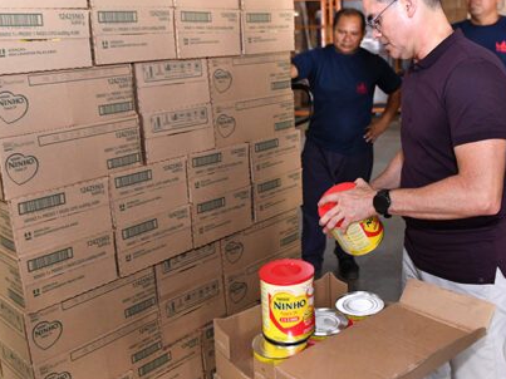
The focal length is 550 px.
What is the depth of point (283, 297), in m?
1.417
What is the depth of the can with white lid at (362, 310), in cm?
172.5
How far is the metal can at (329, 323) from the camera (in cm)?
161.9
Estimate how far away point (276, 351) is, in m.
1.442
